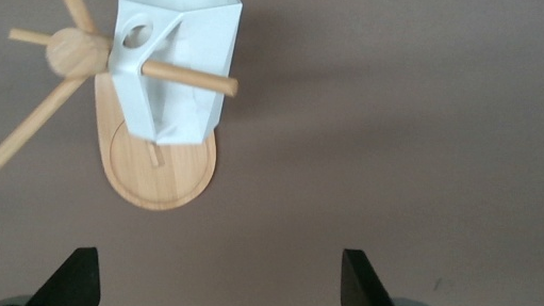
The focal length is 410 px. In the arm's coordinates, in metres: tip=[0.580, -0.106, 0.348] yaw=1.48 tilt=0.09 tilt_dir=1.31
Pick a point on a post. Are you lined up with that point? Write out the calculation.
Post: pixel (78, 54)
Where the gripper would land: (212, 140)
Offset right in the picture ≈ -0.067 m
Offset up in the picture ≈ 0.090 m
Picture right, in the arm's axes = (cos(yaw), sin(yaw)) = (cos(1.48), sin(1.48)) = (0.091, 0.996)
Picture up, in the arm's axes = (-sin(yaw), cos(yaw)) = (-0.996, 0.091)
Move = offset right · picture right + offset up · picture up = -0.067 · (0.091, 0.996) + 0.090 · (-0.996, 0.091) = (-0.096, -0.059) m
Goal = tip + move = (0.580, -0.106) + (-0.096, -0.059) = (0.484, -0.165) m
Distance to move = √((-0.096)² + (-0.059)²) = 0.113 m
Lined up (within 0.02 m)? 0.113 ≥ 0.02, so no
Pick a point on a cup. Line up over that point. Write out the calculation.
Cup: pixel (188, 38)
Where the gripper would land: (212, 140)
Offset right in the picture ≈ -0.013 m
Offset up in the picture ≈ 0.099 m
Picture right, in the arm's axes = (cos(yaw), sin(yaw)) = (cos(1.48), sin(1.48)) = (0.091, 0.996)
Picture up, in the arm's axes = (-sin(yaw), cos(yaw)) = (-0.996, 0.091)
Move = offset right · picture right + offset up · picture up = -0.013 · (0.091, 0.996) + 0.099 · (-0.996, 0.091) = (-0.100, -0.004) m
Goal = tip + move = (0.580, -0.106) + (-0.100, -0.004) = (0.480, -0.110) m
Distance to move = √((-0.100)² + (-0.004)²) = 0.100 m
Lined up before moving (within 0.02 m)? 0.100 ≥ 0.02, so no
